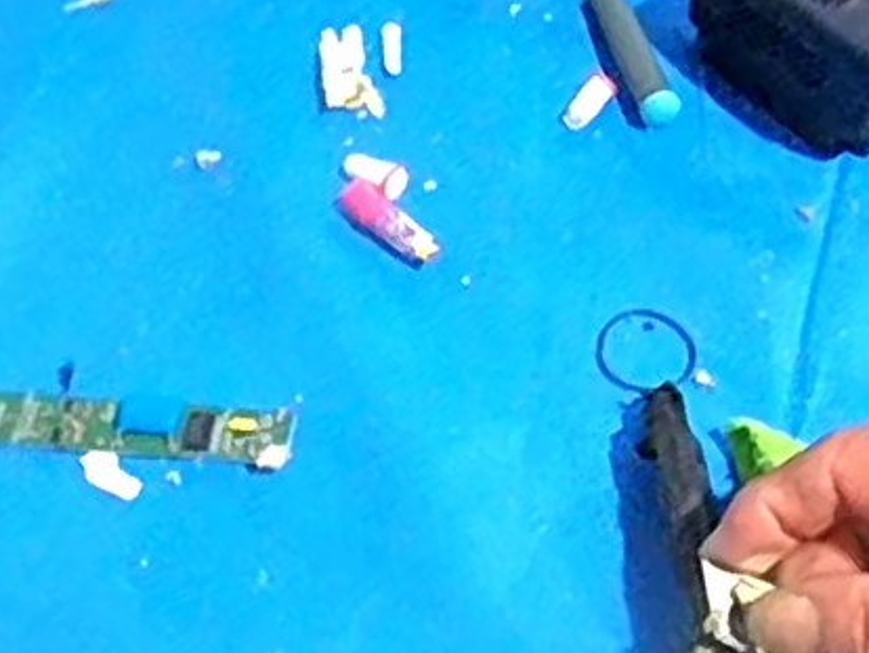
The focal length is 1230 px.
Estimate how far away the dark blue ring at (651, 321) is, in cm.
37.4
